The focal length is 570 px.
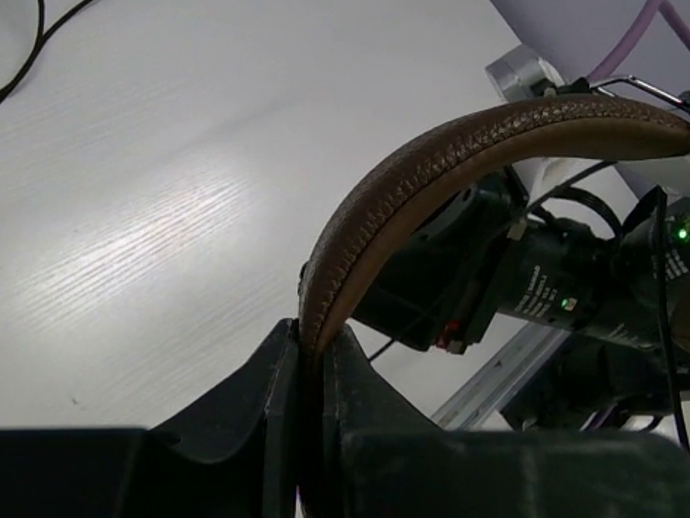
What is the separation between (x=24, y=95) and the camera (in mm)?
470

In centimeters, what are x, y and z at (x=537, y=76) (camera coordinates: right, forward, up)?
(9.1, 27.0, 8.6)

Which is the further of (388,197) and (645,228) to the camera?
(645,228)

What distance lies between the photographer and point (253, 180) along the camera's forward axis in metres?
0.529

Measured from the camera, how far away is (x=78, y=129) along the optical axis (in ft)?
1.572

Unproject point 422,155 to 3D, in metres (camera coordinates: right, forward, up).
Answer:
(0.016, 0.123, 0.022)

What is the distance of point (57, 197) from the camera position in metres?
0.454

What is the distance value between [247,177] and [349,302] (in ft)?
1.395

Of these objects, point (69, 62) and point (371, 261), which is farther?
point (69, 62)

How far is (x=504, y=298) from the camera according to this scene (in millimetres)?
300

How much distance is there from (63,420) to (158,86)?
0.300m

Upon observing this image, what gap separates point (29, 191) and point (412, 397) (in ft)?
1.205

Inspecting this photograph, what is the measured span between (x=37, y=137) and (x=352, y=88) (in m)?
0.311

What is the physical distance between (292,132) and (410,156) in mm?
456

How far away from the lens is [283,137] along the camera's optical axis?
21.94 inches

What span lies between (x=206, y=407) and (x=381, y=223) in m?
0.054

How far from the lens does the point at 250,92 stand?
55.9 centimetres

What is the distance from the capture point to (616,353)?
0.497 meters

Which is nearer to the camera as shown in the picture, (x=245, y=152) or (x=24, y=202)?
(x=24, y=202)

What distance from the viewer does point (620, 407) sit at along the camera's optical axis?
501 millimetres

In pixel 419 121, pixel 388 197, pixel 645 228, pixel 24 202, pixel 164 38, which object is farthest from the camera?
pixel 419 121

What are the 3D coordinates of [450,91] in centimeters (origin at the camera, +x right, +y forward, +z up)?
(12.2, 66.8, 19.5)

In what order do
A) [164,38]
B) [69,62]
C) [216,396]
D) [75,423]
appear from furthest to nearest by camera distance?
[164,38] → [69,62] → [75,423] → [216,396]
